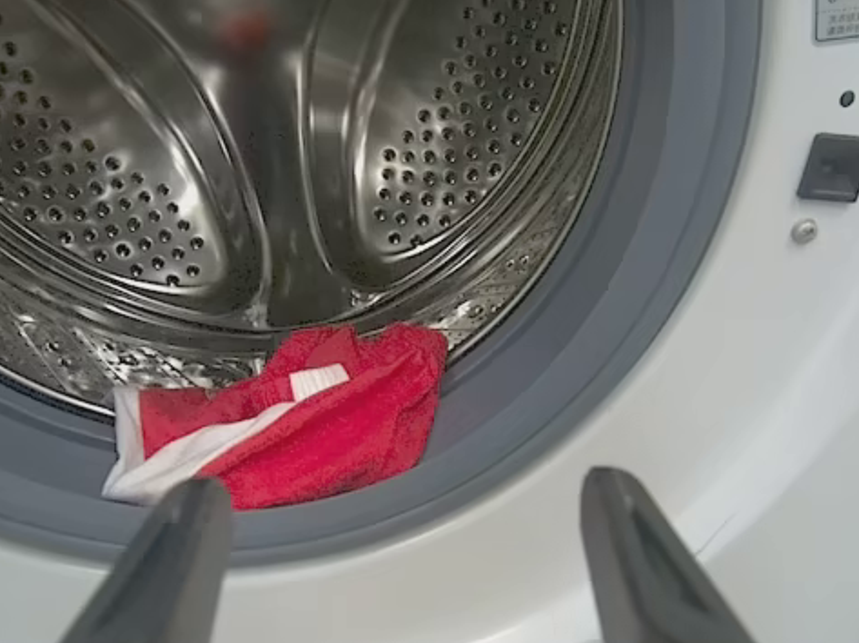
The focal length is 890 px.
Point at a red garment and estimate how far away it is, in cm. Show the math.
Location: (316, 429)
Opposite edges: (119, 442), (437, 396)
Size in the image = √((437 − 119)² + (442 − 396)²) = 321 px
Real size ≈ 12.2 cm
Depth = focal length × real size ÷ size in the image = 890 × 12.2 ÷ 321 = 33.8 cm
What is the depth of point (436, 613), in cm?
35.9
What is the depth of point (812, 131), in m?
0.278
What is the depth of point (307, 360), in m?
0.377
